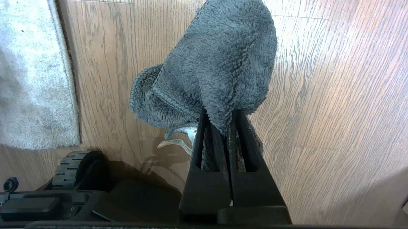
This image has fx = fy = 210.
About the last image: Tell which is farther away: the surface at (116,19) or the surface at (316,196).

the surface at (316,196)

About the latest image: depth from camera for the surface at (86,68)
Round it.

45 cm

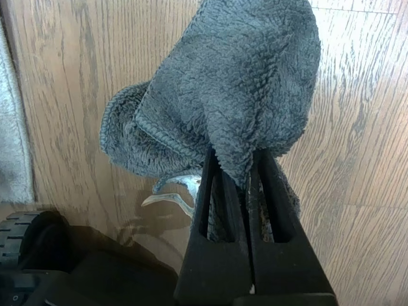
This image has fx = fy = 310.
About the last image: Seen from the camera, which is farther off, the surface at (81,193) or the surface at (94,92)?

the surface at (81,193)

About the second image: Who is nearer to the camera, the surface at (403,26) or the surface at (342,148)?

the surface at (403,26)

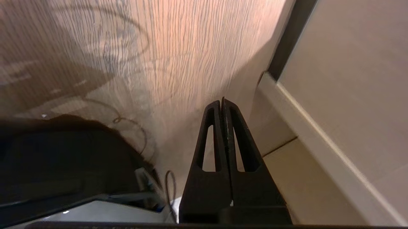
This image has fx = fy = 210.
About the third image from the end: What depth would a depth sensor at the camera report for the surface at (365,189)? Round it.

56 cm

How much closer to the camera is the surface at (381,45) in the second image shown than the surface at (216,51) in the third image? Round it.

9 cm

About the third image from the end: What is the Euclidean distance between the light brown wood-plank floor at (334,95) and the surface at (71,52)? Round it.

58 cm

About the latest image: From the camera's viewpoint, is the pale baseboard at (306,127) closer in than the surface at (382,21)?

no

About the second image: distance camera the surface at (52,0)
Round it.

41 cm

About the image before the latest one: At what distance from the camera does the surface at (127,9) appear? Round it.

41 cm

